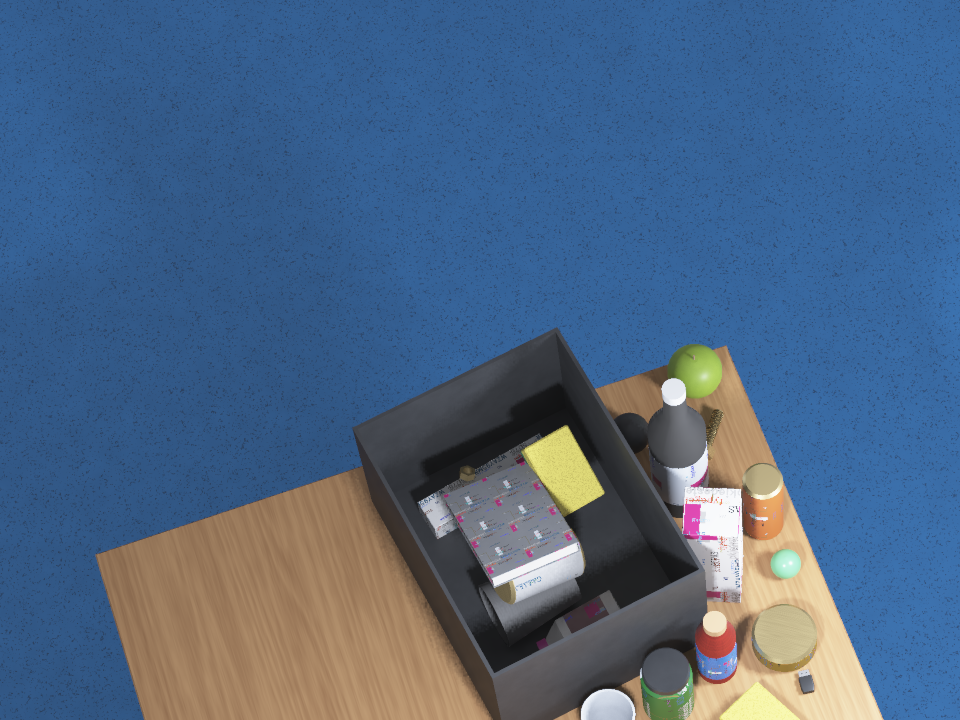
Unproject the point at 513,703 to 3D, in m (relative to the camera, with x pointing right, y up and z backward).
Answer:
(0.042, -0.435, -4.087)

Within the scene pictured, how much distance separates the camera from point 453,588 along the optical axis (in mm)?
4292

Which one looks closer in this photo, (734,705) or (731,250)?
(734,705)

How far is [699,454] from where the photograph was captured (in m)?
4.175

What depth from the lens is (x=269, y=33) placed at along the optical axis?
581.0 centimetres

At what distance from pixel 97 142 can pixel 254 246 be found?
36.8 centimetres

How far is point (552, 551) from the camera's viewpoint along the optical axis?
4084 millimetres

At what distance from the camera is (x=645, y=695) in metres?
4.118

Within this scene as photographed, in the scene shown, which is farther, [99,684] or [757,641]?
[99,684]

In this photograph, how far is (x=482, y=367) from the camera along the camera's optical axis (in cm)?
419.9

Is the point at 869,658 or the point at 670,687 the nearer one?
the point at 670,687

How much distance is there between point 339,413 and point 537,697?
1.401 m

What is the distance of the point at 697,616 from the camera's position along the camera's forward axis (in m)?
4.144

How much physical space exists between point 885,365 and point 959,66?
0.609 m

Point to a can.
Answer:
[763,501]

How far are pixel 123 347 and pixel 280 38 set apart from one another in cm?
67.0

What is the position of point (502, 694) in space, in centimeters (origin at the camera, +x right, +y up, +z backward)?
(2.8, -42.0, -404.6)

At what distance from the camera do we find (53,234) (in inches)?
222.38

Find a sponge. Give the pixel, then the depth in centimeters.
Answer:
(563, 470), 419.9 centimeters
